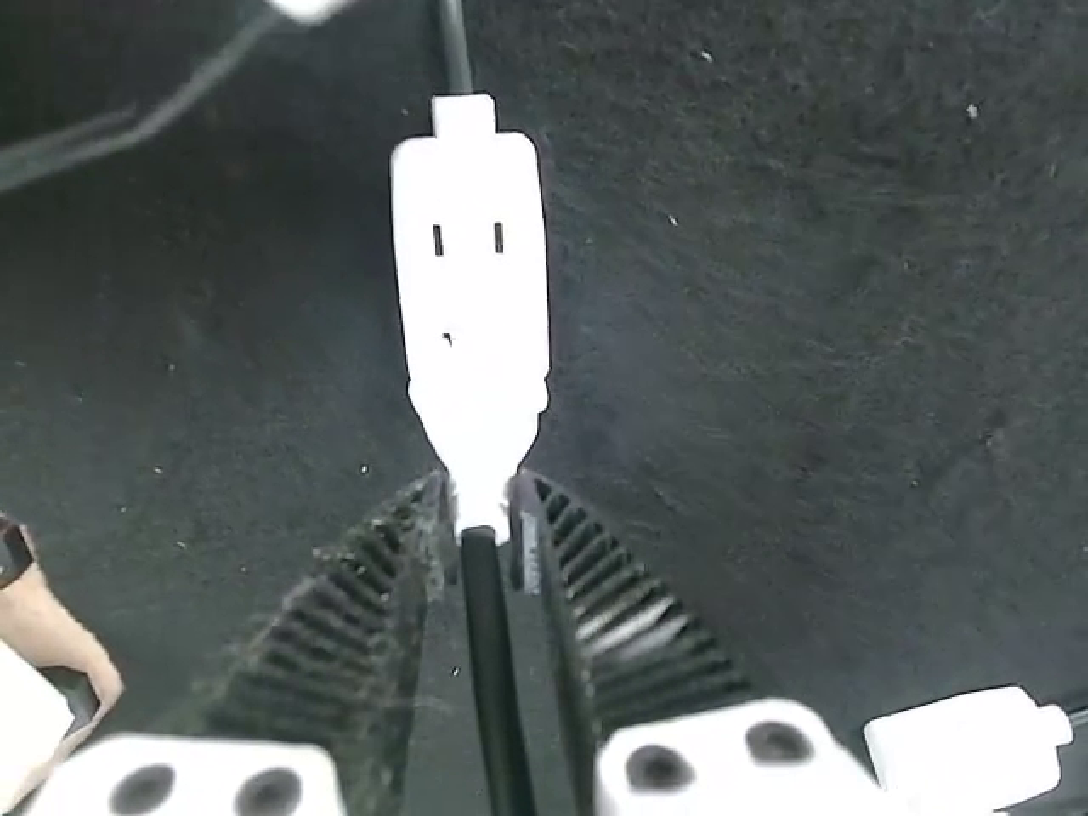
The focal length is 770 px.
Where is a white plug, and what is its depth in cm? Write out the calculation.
Pixel: (466, 182)
Edges: (404, 326), (546, 312)
Apparent size = sqrt((546 - 404)^2 + (326 - 312)^2) = 143 px
True size: about 2.7 cm
Distance from the camera = focal length * true size / apparent size = 770 * 2.7 / 143 = 14.5 cm
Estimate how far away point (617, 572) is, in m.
0.106
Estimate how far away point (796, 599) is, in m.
0.219
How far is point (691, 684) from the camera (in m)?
0.087
